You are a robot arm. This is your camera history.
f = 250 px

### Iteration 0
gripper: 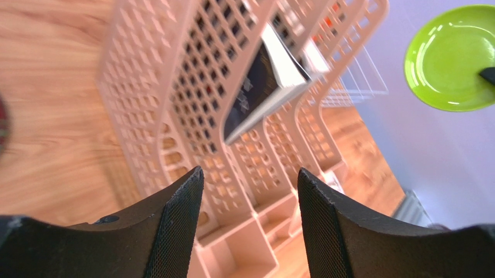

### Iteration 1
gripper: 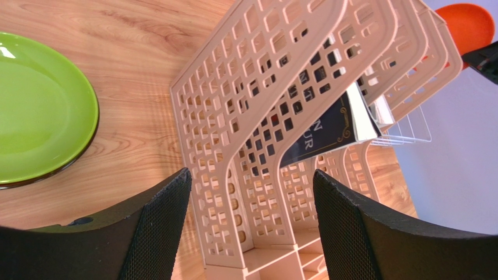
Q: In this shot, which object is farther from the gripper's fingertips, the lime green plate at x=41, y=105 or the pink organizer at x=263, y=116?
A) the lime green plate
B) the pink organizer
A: A) the lime green plate
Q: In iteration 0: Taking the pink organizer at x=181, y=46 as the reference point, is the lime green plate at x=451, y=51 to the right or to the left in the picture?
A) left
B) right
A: B) right
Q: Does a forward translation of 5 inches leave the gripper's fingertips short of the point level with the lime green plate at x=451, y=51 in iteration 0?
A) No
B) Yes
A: B) Yes
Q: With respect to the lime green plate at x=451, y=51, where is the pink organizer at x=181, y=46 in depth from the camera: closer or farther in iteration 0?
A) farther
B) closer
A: B) closer
